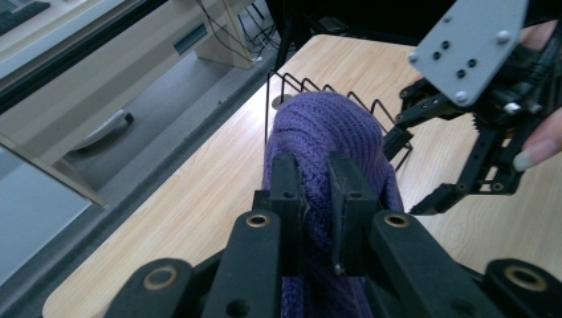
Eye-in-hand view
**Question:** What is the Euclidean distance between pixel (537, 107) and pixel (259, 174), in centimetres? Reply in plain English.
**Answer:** The segment joining pixel (537, 107) and pixel (259, 174) has a length of 38.6 centimetres.

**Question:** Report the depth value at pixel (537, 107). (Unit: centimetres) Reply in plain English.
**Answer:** The camera is separated from pixel (537, 107) by 17.5 centimetres.

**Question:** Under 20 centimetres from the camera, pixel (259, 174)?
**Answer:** No.

